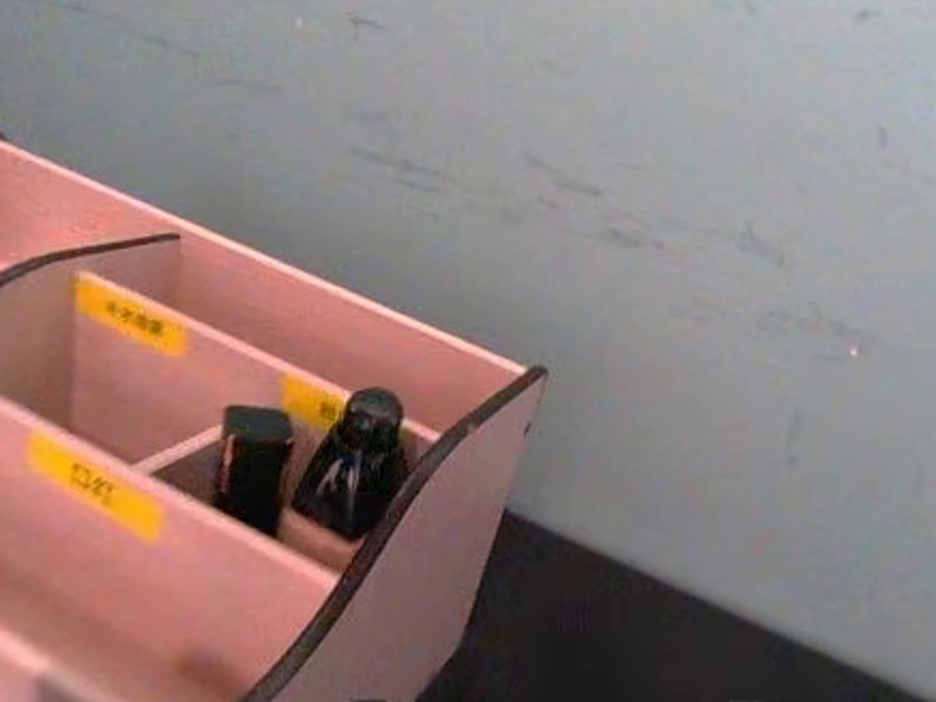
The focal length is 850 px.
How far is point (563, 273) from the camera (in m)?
0.429
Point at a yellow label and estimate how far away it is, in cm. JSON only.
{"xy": [54, 460], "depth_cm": 25.2}
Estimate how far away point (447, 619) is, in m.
0.334
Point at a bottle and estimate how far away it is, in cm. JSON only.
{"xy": [355, 475], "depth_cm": 24.2}
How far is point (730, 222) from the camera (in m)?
0.392
